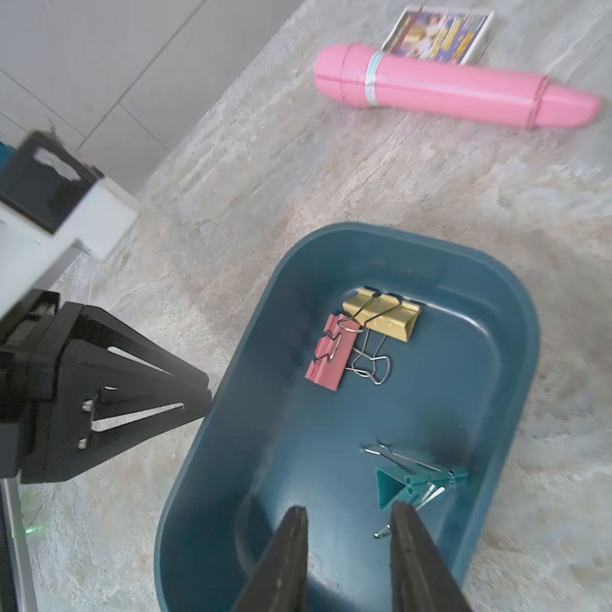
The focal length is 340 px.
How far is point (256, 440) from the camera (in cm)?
25.4
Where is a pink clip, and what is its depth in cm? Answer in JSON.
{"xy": [334, 347], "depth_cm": 25.4}
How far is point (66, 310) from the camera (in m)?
0.191
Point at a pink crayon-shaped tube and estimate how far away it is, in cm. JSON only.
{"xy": [361, 77], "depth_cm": 29.7}
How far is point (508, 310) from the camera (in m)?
0.189
